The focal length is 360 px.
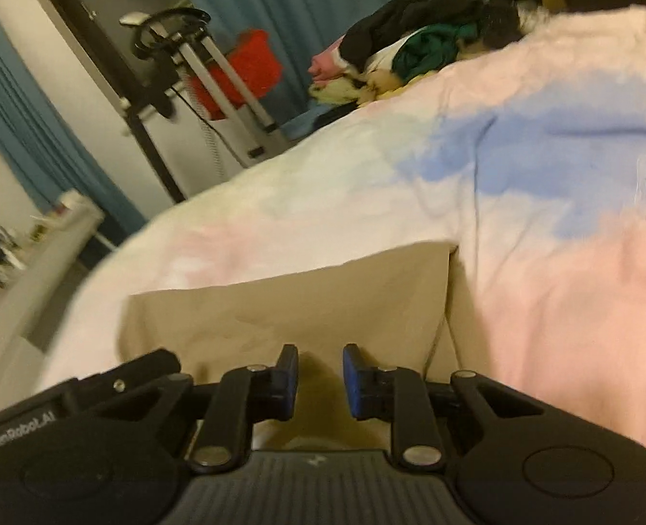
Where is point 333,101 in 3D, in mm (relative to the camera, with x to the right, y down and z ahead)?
(39, -570, 1177)

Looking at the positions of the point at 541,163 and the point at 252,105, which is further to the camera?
the point at 252,105

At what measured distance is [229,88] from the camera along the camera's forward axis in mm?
1075

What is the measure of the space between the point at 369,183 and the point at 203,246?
0.224 meters

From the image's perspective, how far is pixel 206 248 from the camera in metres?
0.434

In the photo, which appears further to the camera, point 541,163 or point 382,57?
point 382,57

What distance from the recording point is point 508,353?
6.87 inches

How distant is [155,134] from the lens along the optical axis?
1549mm

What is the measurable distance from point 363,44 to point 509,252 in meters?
0.983

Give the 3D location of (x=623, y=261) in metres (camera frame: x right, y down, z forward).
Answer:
(0.184, -0.002, 0.162)

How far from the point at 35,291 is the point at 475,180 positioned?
1.517m

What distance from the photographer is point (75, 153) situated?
1.479 metres

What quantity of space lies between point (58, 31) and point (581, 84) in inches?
82.02

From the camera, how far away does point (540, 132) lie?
28.2 centimetres

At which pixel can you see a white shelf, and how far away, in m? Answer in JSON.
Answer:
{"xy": [33, 268], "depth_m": 1.109}

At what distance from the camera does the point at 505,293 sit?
20.1 cm

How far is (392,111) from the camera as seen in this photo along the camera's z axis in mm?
445

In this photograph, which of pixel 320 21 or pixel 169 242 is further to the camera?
pixel 320 21
